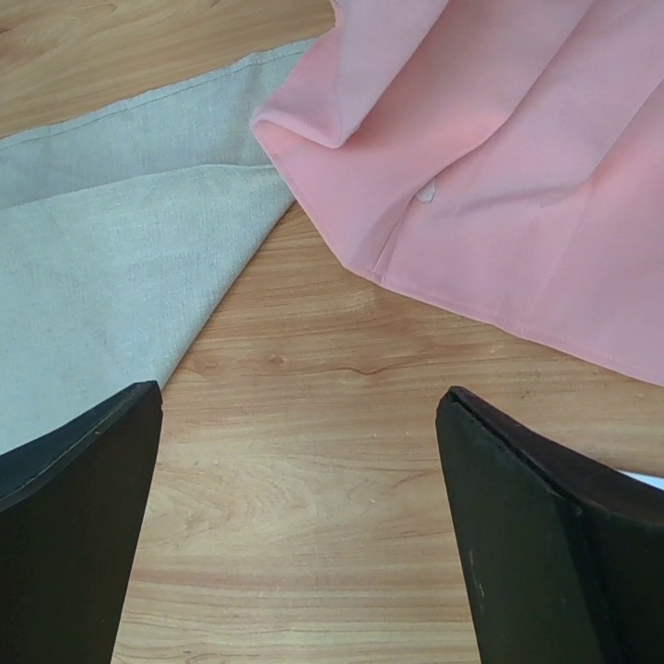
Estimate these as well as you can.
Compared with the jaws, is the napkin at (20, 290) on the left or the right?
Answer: Left
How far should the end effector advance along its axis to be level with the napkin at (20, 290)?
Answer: 9 in
